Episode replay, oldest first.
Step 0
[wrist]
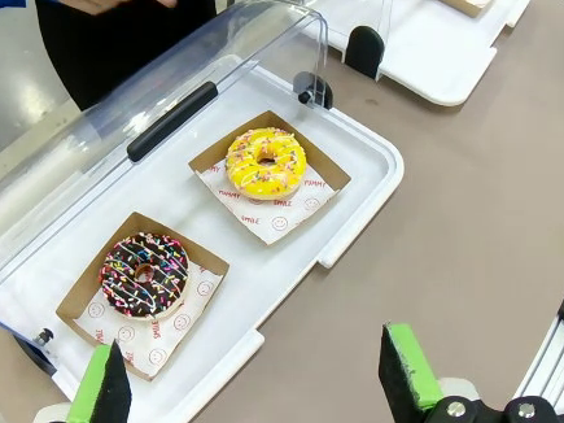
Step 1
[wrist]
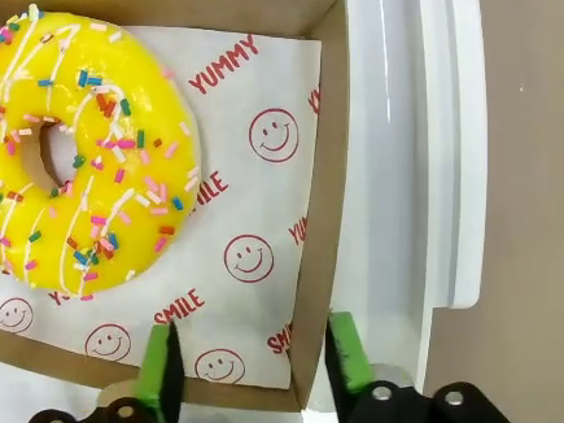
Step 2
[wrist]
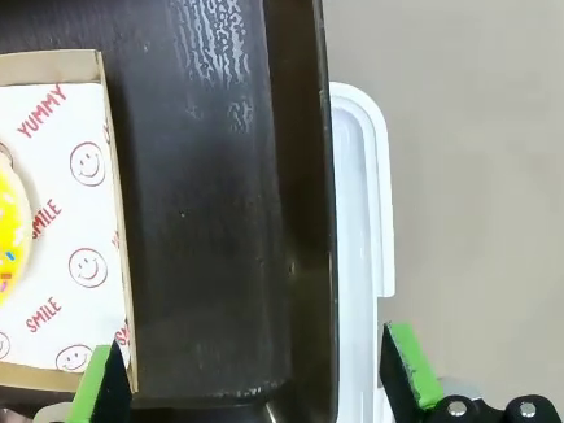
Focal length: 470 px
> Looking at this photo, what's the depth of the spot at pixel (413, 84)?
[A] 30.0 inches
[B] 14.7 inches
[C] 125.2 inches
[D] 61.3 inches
B
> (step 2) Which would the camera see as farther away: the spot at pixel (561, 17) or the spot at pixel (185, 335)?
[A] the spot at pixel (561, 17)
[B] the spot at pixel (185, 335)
A
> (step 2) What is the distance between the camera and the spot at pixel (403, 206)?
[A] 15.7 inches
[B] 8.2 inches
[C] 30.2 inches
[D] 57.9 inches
A
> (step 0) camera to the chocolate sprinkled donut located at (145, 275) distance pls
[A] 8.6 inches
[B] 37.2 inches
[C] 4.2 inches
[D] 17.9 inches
D
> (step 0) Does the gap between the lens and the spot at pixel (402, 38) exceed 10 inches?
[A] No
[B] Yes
B
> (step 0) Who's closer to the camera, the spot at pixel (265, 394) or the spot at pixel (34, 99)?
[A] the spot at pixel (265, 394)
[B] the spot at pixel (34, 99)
A
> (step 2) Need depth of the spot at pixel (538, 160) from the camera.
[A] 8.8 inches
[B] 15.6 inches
B
